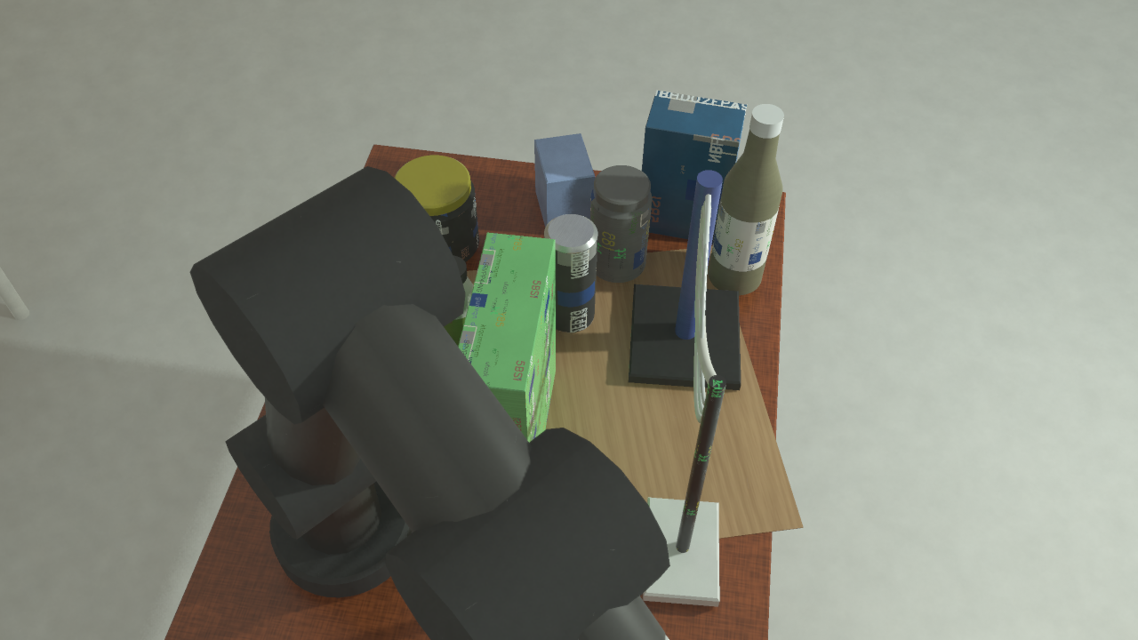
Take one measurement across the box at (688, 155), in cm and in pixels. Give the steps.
True span ≈ 16.6 cm
Edge pixels: (674, 237), (699, 97)
Span in the image = √((699 − 674)² + (237 − 97)²) = 142 px
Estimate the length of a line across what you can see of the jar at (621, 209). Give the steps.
True span ≈ 13.1 cm
Edge pixels: (621, 165), (621, 282)
Span in the image = 282 − 165 = 117 px
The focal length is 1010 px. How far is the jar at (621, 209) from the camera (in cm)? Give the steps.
Distance from the camera = focal length × true span / span in the image = 1010 × 13.1 / 117 = 113.1 cm
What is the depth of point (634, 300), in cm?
109.0
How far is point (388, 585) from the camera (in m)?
0.90
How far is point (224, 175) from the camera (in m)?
2.21
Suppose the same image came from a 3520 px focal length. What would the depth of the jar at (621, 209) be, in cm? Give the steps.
Distance from the camera = focal length × true span / span in the image = 3520 × 13.1 / 117 = 394.1 cm
